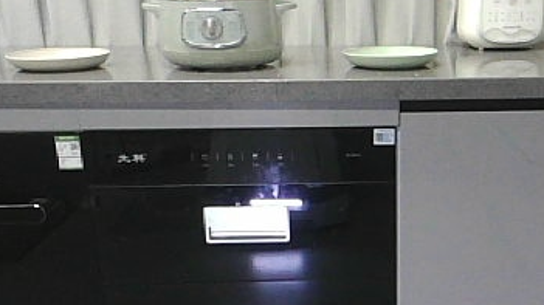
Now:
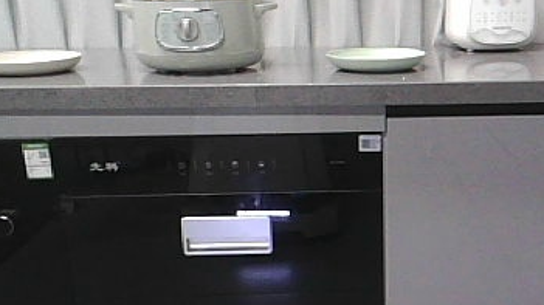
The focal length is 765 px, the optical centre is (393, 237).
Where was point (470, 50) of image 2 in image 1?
[481, 48]
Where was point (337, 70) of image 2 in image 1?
[352, 67]
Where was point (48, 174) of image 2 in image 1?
[79, 164]
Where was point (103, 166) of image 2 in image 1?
[130, 157]
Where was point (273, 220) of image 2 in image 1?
[290, 210]
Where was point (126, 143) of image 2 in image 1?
[152, 135]
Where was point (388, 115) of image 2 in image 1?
[401, 110]
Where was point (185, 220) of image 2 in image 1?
[207, 210]
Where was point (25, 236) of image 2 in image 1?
[54, 224]
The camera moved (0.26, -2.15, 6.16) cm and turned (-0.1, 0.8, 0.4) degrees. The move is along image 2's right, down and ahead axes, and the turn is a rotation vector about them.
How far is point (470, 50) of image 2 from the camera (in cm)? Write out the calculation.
Match in image 1: (481, 48)
Lens distortion: small
Corrected for the turn = (481, 48) rotated by (0.1, -0.8, -0.4) degrees = (469, 46)
Parallax in y = 46 - 50 = -4 px, too small to triangulate
Depth ≈ 178.1 cm
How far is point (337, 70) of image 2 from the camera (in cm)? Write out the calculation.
Match in image 1: (352, 67)
Lens distortion: small
Corrected for the turn = (352, 67) rotated by (0.1, -0.8, -0.4) degrees = (340, 66)
Parallax in y = 66 - 70 = -4 px, too small to triangulate
Depth ≈ 150.2 cm
